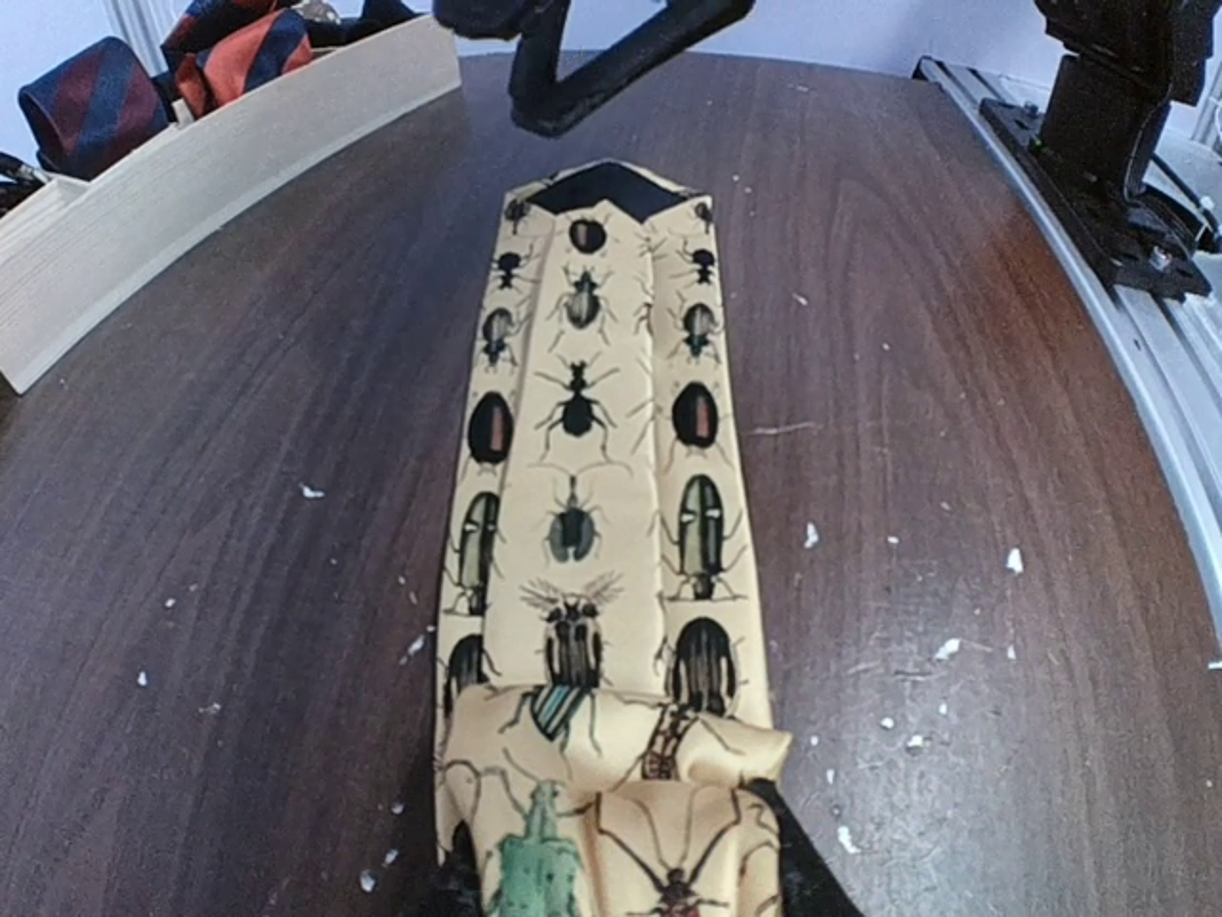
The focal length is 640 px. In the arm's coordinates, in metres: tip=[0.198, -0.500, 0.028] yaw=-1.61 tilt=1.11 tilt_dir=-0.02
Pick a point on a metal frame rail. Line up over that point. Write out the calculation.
Metal frame rail: pixel (1148, 367)
Spot straight below the gripper: (634, 811)
Gap right in the picture ~ 0.189 m
Gap up in the picture ~ 0.129 m
Picture right, in the arm's axes = (cos(yaw), sin(yaw)) = (cos(-1.61), sin(-1.61)) = (-0.039, -0.999)
Picture up, in the arm's axes = (-sin(yaw), cos(yaw)) = (0.999, -0.039)
Move = gap right * picture right + gap up * picture up = 0.189 * (-0.039, -0.999) + 0.129 * (0.999, -0.039) = (0.122, -0.194) m
New position = tip + move = (0.198, -0.500) + (0.122, -0.194) = (0.320, -0.694) m
Distance to move = sqrt(0.122**2 + (-0.194)**2) = 0.229 m
Lined up to begin with (within 0.02 m)? 0.229 >= 0.02, so no
